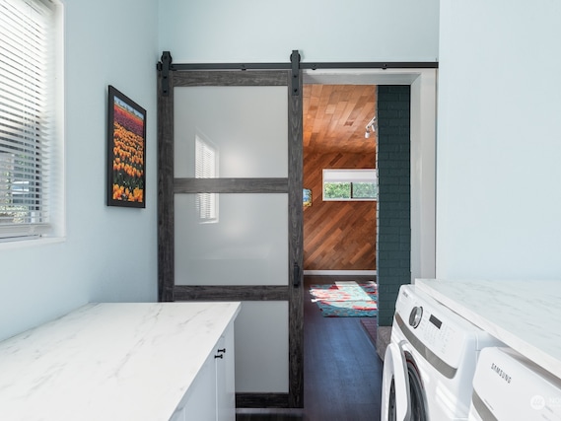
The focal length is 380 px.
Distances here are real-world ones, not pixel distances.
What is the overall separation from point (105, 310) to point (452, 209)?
1516mm

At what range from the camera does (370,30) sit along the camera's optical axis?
2526mm

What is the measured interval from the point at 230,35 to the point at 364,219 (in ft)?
19.6

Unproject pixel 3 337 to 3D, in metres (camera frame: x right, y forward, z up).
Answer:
(-0.86, 1.21, -0.40)

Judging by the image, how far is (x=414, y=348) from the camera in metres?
1.19

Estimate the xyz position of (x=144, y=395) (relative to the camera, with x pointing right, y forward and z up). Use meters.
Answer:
(-0.31, 0.88, -0.42)

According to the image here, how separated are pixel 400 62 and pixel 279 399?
2385 mm

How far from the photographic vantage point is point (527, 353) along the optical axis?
81cm

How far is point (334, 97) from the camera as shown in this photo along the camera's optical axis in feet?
13.9

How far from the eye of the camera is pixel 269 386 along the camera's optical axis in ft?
8.37

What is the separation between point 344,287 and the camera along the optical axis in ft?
21.7

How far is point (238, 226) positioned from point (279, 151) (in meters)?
0.58

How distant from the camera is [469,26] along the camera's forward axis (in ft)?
5.23

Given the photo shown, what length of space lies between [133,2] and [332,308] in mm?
4156

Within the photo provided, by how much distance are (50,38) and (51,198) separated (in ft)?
2.02

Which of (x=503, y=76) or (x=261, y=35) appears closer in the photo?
(x=503, y=76)

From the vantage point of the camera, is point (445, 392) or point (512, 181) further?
point (512, 181)

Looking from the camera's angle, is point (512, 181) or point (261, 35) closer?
point (512, 181)

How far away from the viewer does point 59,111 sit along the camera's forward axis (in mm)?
1504

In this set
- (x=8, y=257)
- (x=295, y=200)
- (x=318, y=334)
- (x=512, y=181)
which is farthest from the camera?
(x=318, y=334)

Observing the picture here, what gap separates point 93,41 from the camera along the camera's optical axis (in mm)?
1736

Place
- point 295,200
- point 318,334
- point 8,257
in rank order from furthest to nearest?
1. point 318,334
2. point 295,200
3. point 8,257

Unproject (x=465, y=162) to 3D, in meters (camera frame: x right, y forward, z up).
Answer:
(0.79, 1.59, 0.20)
